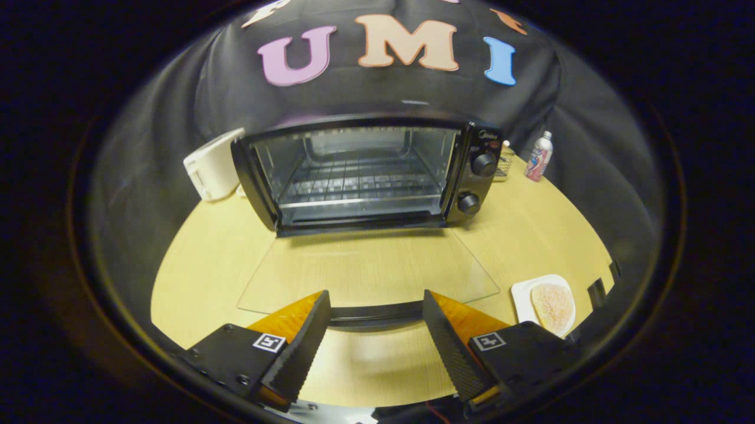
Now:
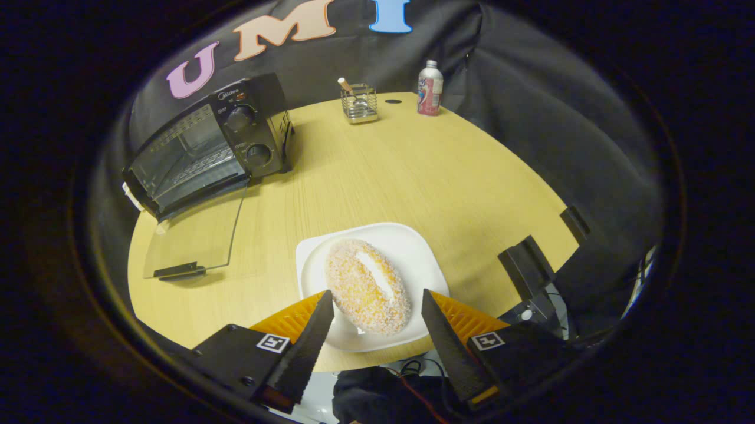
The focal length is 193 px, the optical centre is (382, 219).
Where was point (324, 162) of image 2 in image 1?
[490, 217]
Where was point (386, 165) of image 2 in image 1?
[533, 228]
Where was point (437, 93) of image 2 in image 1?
[546, 163]
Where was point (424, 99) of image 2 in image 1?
[536, 167]
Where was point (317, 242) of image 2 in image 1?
[520, 286]
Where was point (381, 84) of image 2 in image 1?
hidden
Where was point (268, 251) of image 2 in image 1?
[484, 293]
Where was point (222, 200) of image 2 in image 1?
[389, 232]
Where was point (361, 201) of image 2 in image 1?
[532, 257]
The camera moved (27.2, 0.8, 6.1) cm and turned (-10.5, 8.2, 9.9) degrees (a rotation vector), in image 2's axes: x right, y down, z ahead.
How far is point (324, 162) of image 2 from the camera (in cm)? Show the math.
Match in image 1: (490, 217)
Lens distortion: too large to triangulate
Depth ≈ 32.5 cm
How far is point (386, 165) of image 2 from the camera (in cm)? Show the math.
Match in image 1: (533, 228)
Lens distortion: too large to triangulate
Depth ≈ 31.0 cm
